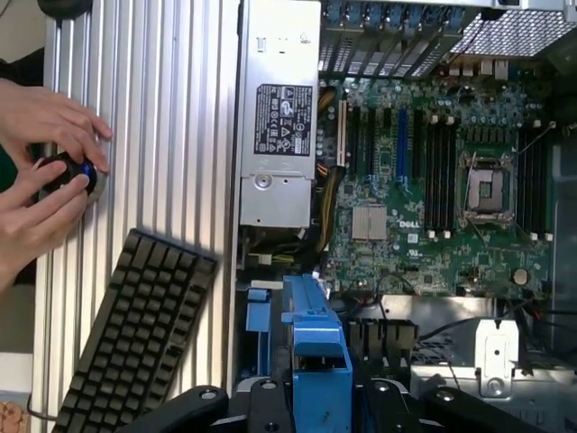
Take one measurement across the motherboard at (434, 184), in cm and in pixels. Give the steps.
Real span ~ 28.9 cm
Edge pixels: (433, 295), (436, 78)
Apparent span = sqrt((436 - 433)**2 + (295 - 78)**2) = 217 px
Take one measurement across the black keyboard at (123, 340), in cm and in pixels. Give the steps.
Real span ~ 12.1 cm
Edge pixels: (92, 328), (179, 362)
Apparent span = sqrt((179 - 92)**2 + (362 - 328)**2) = 93 px
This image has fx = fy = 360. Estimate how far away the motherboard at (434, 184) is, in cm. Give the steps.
Distance from the camera = focal length * real span / apparent span = 360 * 28.9 / 217 = 47.9 cm
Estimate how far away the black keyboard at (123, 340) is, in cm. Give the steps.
Distance from the camera = focal length * real span / apparent span = 360 * 12.1 / 93 = 46.8 cm
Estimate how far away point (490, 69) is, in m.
0.446
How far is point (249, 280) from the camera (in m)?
0.340
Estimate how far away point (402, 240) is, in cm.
46.8
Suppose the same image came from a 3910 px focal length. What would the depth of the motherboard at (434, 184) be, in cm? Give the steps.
Distance from the camera = focal length * real span / apparent span = 3910 * 28.9 / 217 = 520.7 cm
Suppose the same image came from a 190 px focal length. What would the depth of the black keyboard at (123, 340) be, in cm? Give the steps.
Distance from the camera = focal length * real span / apparent span = 190 * 12.1 / 93 = 24.7 cm
